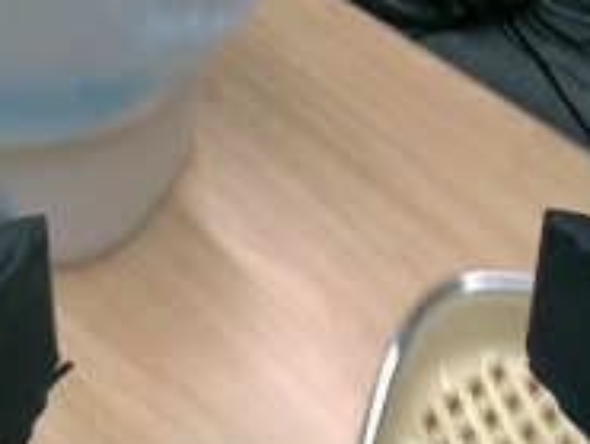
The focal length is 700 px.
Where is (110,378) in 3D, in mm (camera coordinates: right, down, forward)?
(-92, 78, 340)

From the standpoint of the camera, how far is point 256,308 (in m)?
0.380

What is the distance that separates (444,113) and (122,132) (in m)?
0.276

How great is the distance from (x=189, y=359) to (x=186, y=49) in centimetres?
15.6

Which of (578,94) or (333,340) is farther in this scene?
(578,94)

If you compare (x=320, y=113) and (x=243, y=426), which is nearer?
(x=243, y=426)

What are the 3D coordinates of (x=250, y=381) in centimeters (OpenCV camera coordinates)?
(-2.3, 8.0, 35.0)

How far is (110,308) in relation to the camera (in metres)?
0.366

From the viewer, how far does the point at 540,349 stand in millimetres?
100

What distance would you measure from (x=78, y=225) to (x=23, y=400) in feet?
0.944

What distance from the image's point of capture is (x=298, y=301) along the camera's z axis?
387 millimetres

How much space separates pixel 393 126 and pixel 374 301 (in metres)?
0.155

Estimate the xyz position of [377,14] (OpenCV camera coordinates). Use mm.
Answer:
(209, -533, 1791)

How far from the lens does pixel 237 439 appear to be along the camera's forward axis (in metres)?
0.329

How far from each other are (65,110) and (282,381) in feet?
0.559

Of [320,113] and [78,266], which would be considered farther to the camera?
[320,113]

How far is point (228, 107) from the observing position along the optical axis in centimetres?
48.8

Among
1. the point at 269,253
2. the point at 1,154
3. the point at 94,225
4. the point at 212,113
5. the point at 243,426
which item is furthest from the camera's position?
the point at 212,113

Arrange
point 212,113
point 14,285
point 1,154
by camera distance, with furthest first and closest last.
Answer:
1. point 212,113
2. point 1,154
3. point 14,285

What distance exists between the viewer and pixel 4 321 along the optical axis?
77mm

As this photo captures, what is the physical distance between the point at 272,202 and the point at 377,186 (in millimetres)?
71

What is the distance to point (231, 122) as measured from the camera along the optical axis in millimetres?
478

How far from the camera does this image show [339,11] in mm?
591
